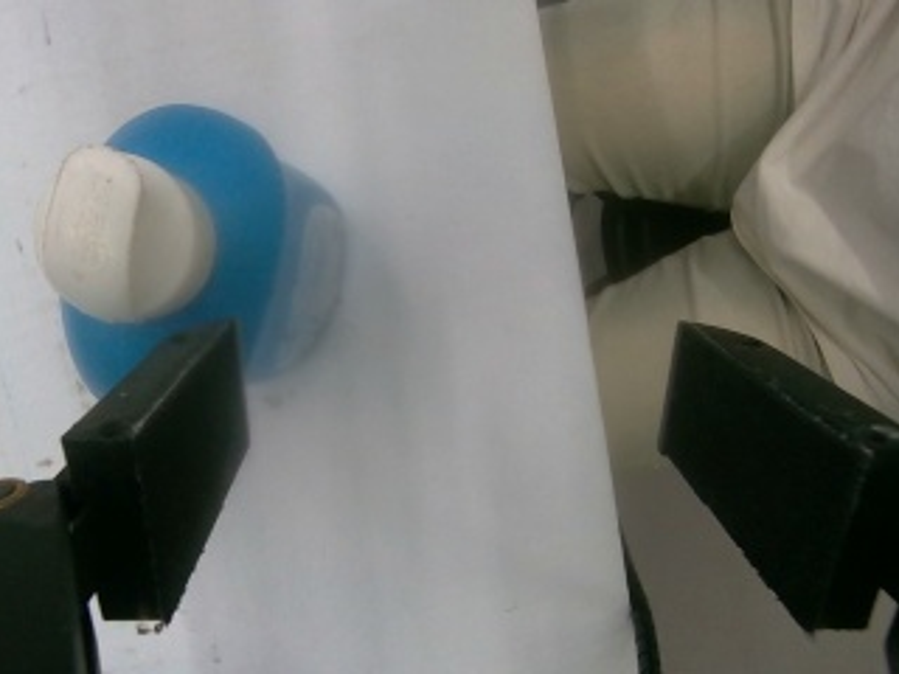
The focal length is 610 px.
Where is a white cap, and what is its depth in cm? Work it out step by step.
Position in the image: (122, 228)
Endpoints: (83, 311), (164, 169)
Apparent span = √((164 - 83)² + (311 - 169)²) = 163 px
Actual span ≈ 3.2 cm
Depth = focal length × actual span / apparent span = 610 × 3.2 / 163 = 12.0 cm
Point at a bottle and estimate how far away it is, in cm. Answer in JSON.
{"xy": [189, 231], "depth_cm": 11.7}
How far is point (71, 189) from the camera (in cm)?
10.8
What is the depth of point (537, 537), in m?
0.316
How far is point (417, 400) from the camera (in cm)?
31.0
